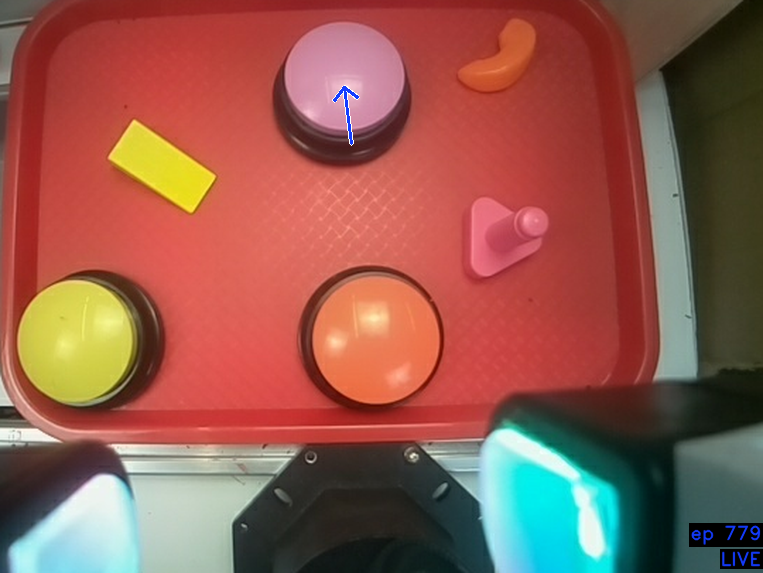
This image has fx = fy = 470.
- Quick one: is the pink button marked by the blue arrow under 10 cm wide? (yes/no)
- Yes.
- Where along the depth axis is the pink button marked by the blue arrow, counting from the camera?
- 27.2 cm.
